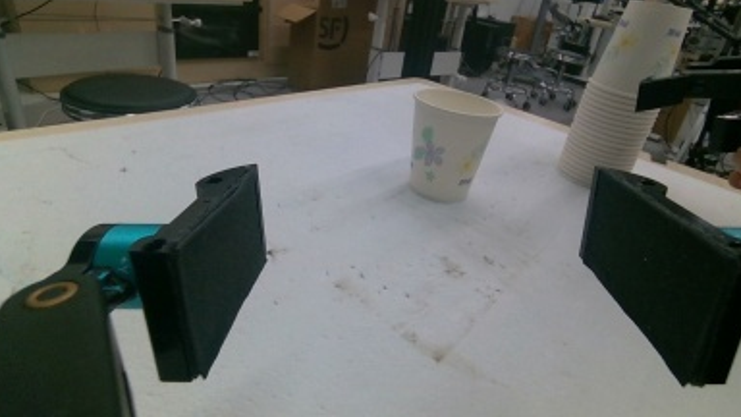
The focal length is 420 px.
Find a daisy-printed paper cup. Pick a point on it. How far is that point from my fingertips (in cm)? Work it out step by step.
Where the fingertips would meet: pixel (421, 212), depth: about 11.4 cm
Daisy-printed paper cup: pixel (456, 114), depth: about 31.4 cm
Forward = object depth - fingertip depth = 31.4 - 11.4 = 20.0 cm
Right of the fingertips: about 4.3 cm
Down from the fingertips: about -6.0 cm
Straight-line distance = sqrt(forward^2 + right^2 + down^2) = sqrt(20.0^2 + 4.3^2 + (-6.0)^2) = 21.3 cm
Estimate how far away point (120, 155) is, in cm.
34.4
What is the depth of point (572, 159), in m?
0.442
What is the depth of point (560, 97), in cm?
355.8
